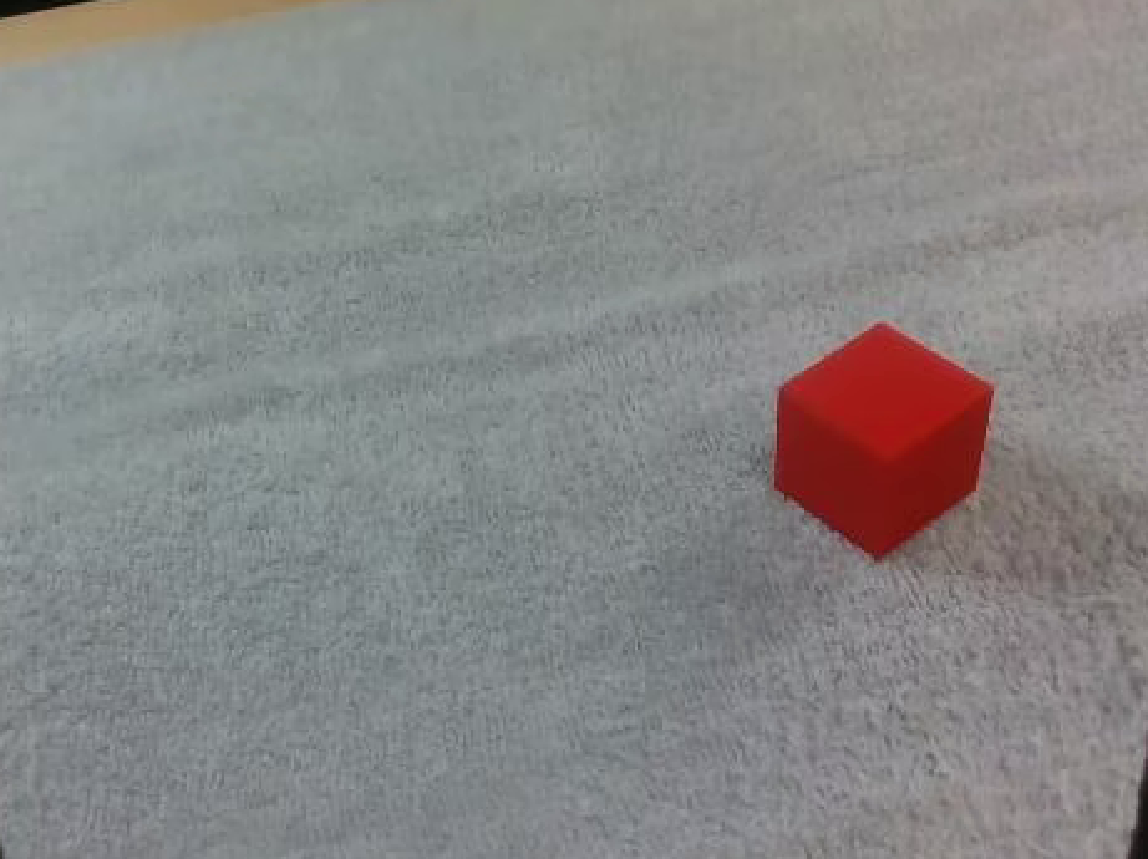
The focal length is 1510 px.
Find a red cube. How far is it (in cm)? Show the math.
Position in the image: (885, 419)
Opposite edges: (821, 519), (936, 354)
Size in the image = √((936 − 821)² + (519 − 354)²) = 201 px
Actual size ≈ 5.4 cm
Distance from the camera = focal length × actual size ÷ size in the image = 1510 × 5.4 ÷ 201 = 40.6 cm
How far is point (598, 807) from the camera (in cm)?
36.0
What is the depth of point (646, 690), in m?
0.38
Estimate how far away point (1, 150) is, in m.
0.62
